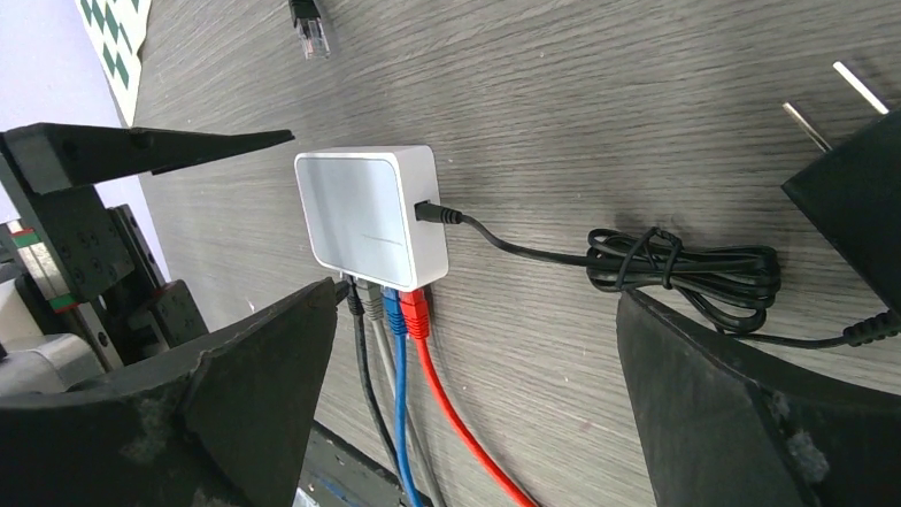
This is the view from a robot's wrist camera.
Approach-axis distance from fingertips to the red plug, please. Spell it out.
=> two inches
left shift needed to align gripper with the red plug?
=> yep
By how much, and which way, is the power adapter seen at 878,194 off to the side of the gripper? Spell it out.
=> three inches right
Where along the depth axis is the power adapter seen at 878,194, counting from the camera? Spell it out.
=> four inches
